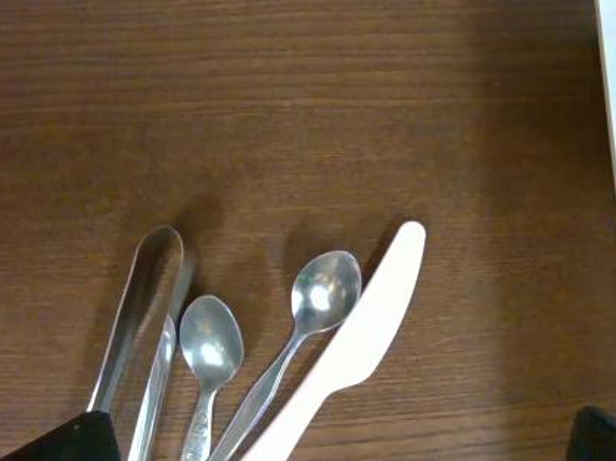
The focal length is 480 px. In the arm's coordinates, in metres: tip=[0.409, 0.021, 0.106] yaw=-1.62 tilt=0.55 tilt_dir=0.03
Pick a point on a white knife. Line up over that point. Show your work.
White knife: at (350, 360)
Going straight down, the gripper lands at: (355, 369)
Gap right in the image ≈ -0.002 m
Gap up in the image ≈ 0.004 m
Image right, in the arm's axes = (cos(yaw), sin(yaw)) = (cos(-1.62), sin(-1.62)) = (-0.049, -0.999)
Image up, in the arm's axes = (-sin(yaw), cos(yaw)) = (0.999, -0.049)
Move = gap right · image right + gap up · image up = -0.002 · (-0.049, -0.999) + 0.004 · (0.999, -0.049) = (0.004, 0.002) m
Goal = tip + move = (0.409, 0.021) + (0.004, 0.002) = (0.413, 0.023) m
Distance to move = √(0.004² + 0.002²) = 0.004 m
Lined up before the move (within 0.02 m)? 0.004 < 0.02, so yes
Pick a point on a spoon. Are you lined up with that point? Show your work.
Spoon: at (208, 333)
Going straight down, the gripper lands at: (355, 369)
Gap right in the image ≈ -0.059 m
Gap up in the image ≈ 0.016 m
Image right, in the arm's axes = (cos(yaw), sin(yaw)) = (cos(-1.62), sin(-1.62)) = (-0.049, -0.999)
Image up, in the arm's axes = (-sin(yaw), cos(yaw)) = (0.999, -0.049)
Move = gap right · image right + gap up · image up = -0.059 · (-0.049, -0.999) + 0.016 · (0.999, -0.049) = (0.019, 0.058) m
Goal = tip + move = (0.409, 0.021) + (0.019, 0.058) = (0.428, 0.079) m
Distance to move = √(0.019² + 0.058²) = 0.061 m
Lined up (within 0.02 m)? 0.061 ≥ 0.02, so no
